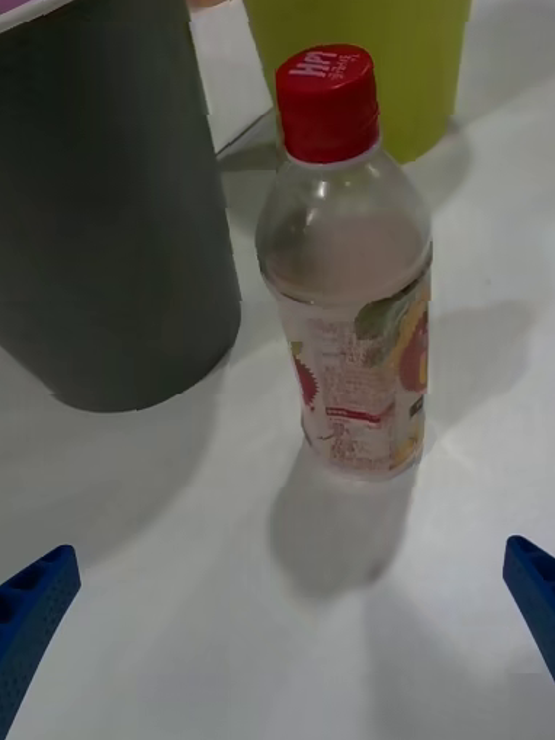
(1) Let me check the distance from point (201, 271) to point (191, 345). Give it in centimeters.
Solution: roughly 5.0 cm
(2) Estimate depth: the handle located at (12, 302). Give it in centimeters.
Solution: This photo doesn't show any handle.
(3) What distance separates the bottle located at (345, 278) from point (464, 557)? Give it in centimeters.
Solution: roughly 16.4 cm
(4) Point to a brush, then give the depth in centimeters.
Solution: I can't see the brush here.
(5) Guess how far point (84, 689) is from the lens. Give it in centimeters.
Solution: roughly 27.4 cm
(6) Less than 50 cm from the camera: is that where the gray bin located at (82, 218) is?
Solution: yes
